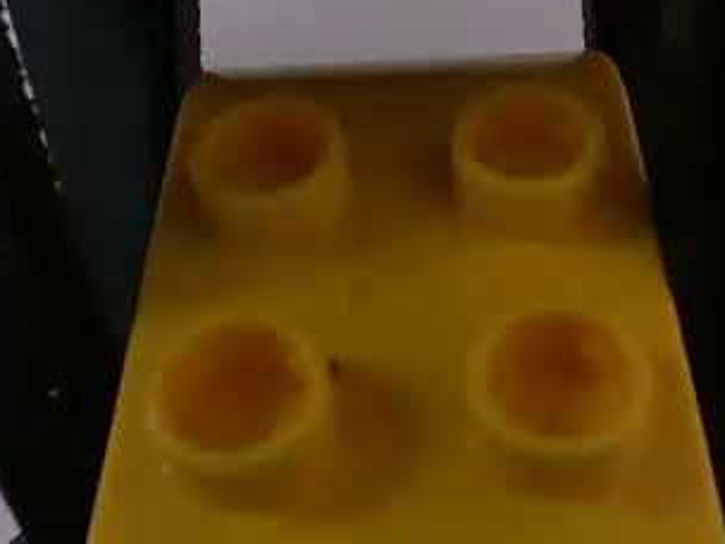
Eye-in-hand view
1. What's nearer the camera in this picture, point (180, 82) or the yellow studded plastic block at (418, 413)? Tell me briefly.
The yellow studded plastic block at (418, 413) sits closer.
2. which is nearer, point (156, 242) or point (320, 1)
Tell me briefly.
Looks like point (156, 242).
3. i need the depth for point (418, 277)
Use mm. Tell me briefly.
63 mm, roughly.
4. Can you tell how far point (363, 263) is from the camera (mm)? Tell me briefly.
About 64 mm from the camera.
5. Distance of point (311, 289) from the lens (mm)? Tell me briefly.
About 63 mm from the camera.
